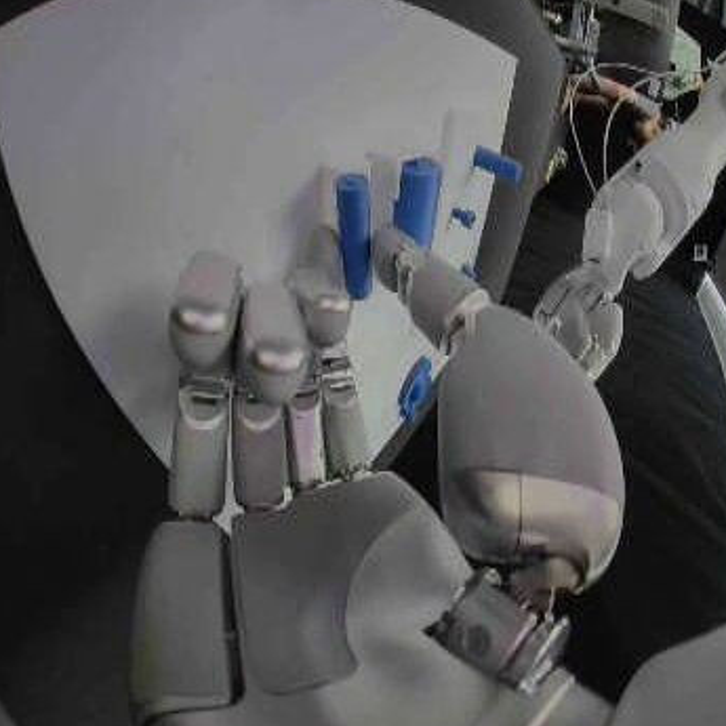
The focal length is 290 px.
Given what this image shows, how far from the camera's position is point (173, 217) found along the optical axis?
78 millimetres

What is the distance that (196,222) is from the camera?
8.5 centimetres

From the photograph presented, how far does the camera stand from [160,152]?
0.065m

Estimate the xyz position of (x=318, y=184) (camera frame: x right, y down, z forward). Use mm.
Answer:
(-21, -65, 117)

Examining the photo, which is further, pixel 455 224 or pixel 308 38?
pixel 455 224

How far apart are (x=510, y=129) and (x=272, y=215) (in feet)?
1.090

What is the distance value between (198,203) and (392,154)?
109mm

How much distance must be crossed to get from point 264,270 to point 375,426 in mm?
232

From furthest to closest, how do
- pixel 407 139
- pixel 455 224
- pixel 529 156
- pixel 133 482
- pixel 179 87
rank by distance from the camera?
pixel 529 156 → pixel 455 224 → pixel 407 139 → pixel 133 482 → pixel 179 87

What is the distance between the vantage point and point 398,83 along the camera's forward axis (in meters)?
0.119

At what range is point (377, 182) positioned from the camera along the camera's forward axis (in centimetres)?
14.5

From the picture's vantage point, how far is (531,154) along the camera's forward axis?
16.32 inches

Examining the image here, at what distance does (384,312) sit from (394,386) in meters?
0.111

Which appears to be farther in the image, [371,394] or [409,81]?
[371,394]

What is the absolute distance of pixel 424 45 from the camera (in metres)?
0.116

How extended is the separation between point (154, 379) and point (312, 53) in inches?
4.83

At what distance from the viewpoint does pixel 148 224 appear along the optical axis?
0.238 feet

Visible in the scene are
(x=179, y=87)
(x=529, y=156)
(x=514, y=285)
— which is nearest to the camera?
(x=179, y=87)

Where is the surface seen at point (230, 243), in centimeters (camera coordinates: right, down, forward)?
(-5.2, -3.6, 10.0)

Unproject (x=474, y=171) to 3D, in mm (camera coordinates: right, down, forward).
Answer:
(108, -145, 232)

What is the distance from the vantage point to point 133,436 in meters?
0.103

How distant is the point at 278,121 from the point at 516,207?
53.3cm

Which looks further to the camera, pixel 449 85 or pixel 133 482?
pixel 449 85
